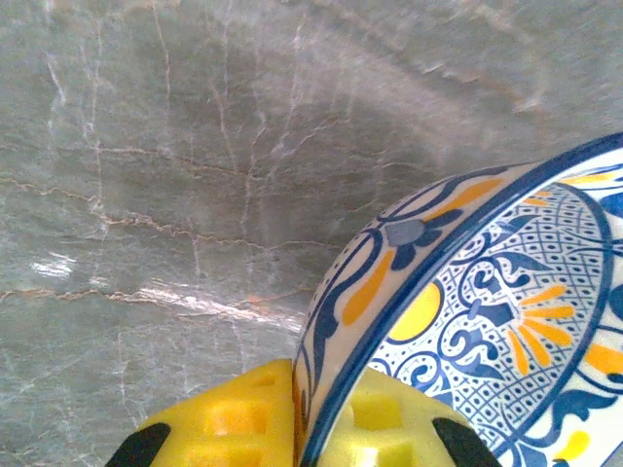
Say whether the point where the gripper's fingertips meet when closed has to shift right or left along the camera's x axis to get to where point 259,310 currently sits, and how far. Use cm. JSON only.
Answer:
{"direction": "left", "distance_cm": 1.9}

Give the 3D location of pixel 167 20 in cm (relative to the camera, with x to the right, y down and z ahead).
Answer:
(-3.7, -5.8, 10.2)

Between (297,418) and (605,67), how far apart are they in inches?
6.47

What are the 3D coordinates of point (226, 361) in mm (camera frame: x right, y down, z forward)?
(-30, 48, 144)

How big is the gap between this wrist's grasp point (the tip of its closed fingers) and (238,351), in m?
0.058

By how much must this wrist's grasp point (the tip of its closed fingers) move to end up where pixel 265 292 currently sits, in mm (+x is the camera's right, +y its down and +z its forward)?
(-16, -14, 45)

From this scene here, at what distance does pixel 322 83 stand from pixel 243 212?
4.8 cm

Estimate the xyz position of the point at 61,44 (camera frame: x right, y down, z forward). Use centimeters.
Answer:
(-6.4, -4.9, 9.8)

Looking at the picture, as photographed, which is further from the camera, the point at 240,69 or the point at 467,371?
the point at 467,371

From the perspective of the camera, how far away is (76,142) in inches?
4.21

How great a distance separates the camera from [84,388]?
0.134 metres

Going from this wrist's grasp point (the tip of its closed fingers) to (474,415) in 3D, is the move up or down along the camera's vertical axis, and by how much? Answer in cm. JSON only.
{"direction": "down", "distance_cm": 2.8}

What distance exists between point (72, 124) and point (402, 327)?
115mm

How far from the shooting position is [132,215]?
118mm

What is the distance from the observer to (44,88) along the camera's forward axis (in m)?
0.101

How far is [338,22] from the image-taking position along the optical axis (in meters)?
0.113

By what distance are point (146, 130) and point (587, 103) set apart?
15.8 centimetres

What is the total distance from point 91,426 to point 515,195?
0.158 meters

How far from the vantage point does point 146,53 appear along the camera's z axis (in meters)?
0.104

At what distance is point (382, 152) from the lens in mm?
131

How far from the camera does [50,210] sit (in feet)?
0.365

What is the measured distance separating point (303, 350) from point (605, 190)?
3.47 inches

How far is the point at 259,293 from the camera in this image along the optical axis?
138mm
